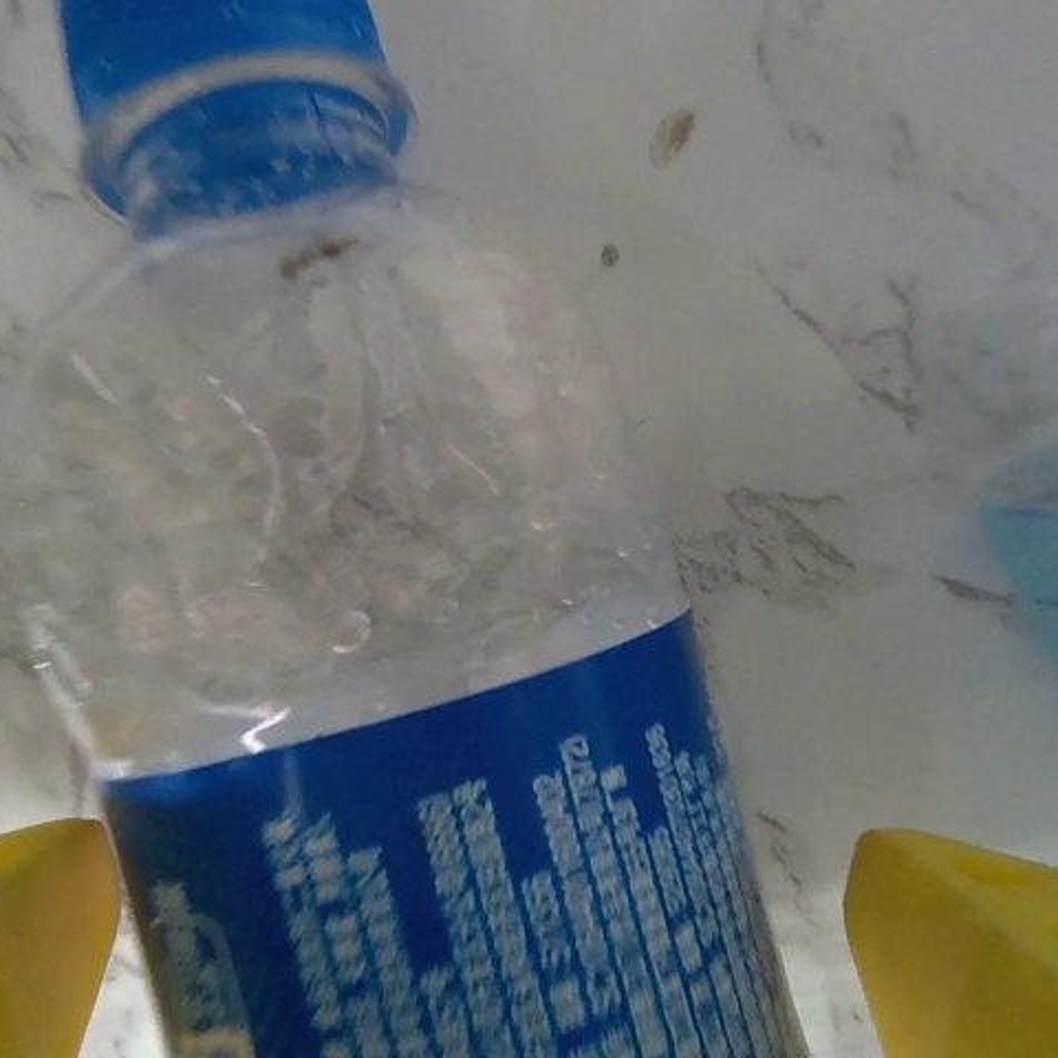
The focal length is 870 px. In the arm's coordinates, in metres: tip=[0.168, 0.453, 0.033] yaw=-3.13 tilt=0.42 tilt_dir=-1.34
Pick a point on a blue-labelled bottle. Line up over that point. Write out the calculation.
Blue-labelled bottle: at (382, 827)
Going straight down, the gripper lands at: (498, 812)
Gap right in the picture: about -0.003 m
Gap up in the picture: about 0.018 m
Picture right, in the arm's axes = (cos(yaw), sin(yaw)) = (cos(-3.13), sin(-3.13)) = (-1.000, -0.012)
Picture up, in the arm's axes = (-sin(yaw), cos(yaw)) = (0.012, -1.000)
Move = gap right * picture right + gap up * picture up = -0.003 * (-1.000, -0.012) + 0.018 * (0.012, -1.000) = (0.003, -0.018) m
New position = tip + move = (0.168, 0.453) + (0.003, -0.018) = (0.171, 0.435) m
Distance to move = sqrt(0.003^2 + (-0.018)^2) = 0.018 m
Lined up before moving (within 0.02 m)? 0.018 < 0.02, so yes
